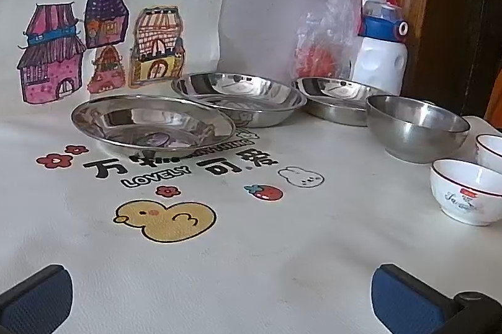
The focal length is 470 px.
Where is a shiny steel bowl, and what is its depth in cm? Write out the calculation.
Pixel: (131, 123)
Endpoints: (73, 123), (234, 127)
Apparent size = √((234 − 73)² + (127 − 123)²) = 161 px
Real size ≈ 15.9 cm
Depth = focal length × real size ÷ apparent size = 470 × 15.9 ÷ 161 = 46.4 cm
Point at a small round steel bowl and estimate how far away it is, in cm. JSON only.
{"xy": [418, 131], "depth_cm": 46.2}
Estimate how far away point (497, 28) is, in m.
0.901
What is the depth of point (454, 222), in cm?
36.5
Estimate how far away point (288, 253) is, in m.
0.306
